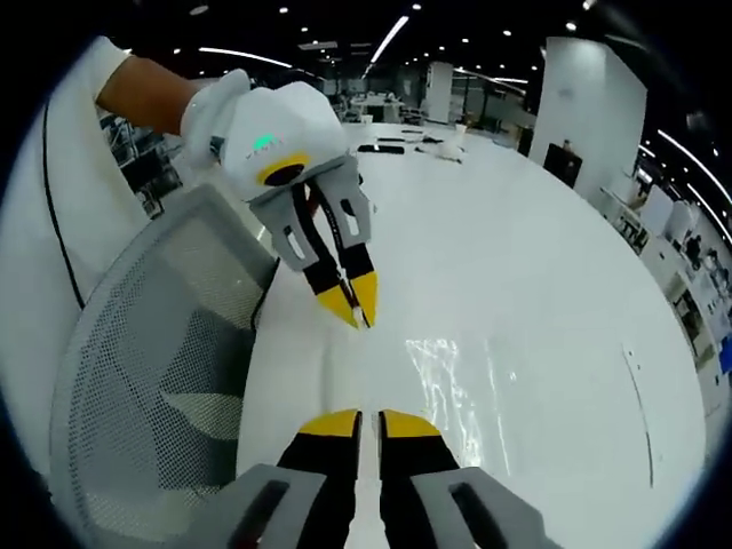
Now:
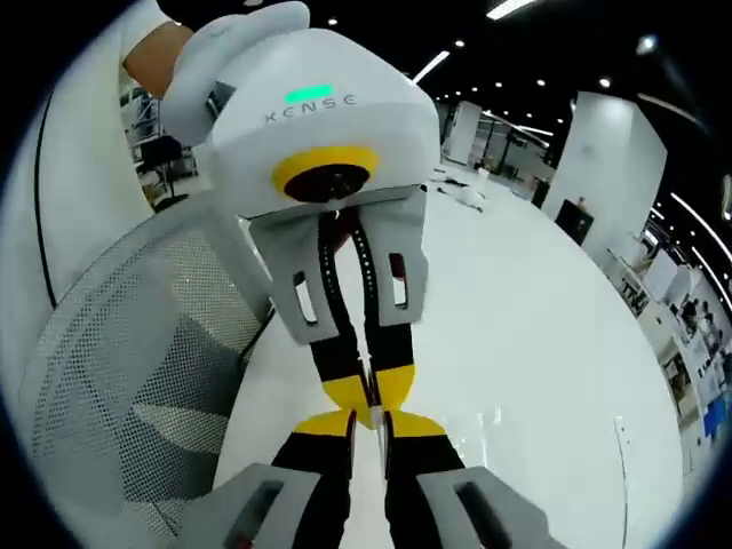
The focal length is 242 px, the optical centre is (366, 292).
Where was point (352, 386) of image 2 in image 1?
[336, 293]
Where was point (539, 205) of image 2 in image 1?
[525, 152]
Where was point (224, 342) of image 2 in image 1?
[236, 311]
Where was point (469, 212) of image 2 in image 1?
[448, 165]
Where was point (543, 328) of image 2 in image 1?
[531, 260]
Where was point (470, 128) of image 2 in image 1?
[445, 87]
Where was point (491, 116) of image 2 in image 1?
[464, 72]
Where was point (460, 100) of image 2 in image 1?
[429, 61]
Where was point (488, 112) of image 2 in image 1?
[461, 69]
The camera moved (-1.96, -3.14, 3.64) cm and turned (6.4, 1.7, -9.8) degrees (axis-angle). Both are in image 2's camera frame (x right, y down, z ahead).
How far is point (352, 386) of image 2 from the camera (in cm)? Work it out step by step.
Match in image 1: (336, 293)
Lens distortion: small
With the camera's turn undone = (336, 293) rotated by (-6.4, -1.7, 9.8) degrees = (326, 314)
Shift in y = 314 - 386 = -72 px
Pixels from centre = 314 - 292 = 22 px
Depth = (focal length * move down - pixels from centre * move ahead) / shift = (242 * (-3.14) - 22 * 3.64) / (-72) = (-759.88 - 80.08) / (-72) = -839.96 / (-72) = 11.7 cm
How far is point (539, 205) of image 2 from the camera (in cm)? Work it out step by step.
Match in image 1: (525, 152)
Lens distortion: too large to triangulate
Estimated depth ≈ 226.1 cm
